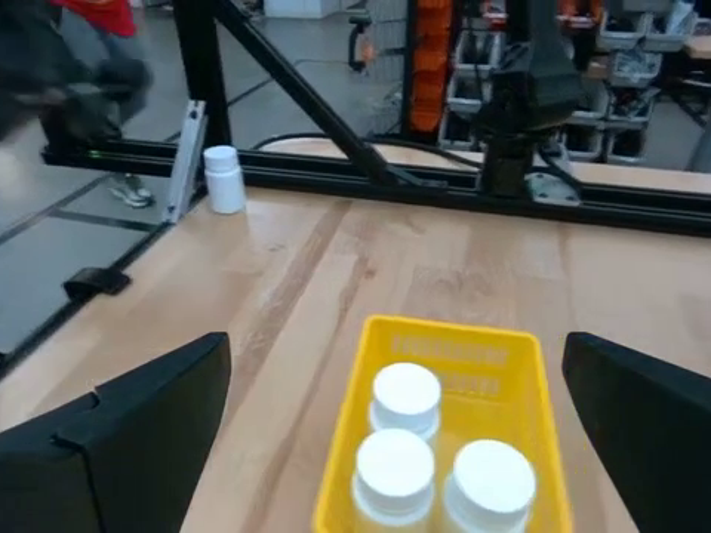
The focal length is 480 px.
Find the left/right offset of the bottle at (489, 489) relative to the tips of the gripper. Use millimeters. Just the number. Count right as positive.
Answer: 51
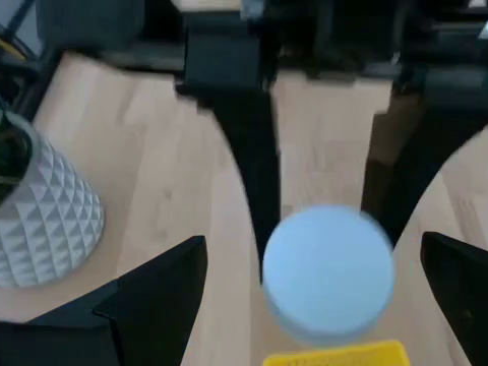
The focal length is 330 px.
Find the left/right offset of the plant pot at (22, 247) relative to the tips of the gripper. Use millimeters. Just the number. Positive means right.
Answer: -227
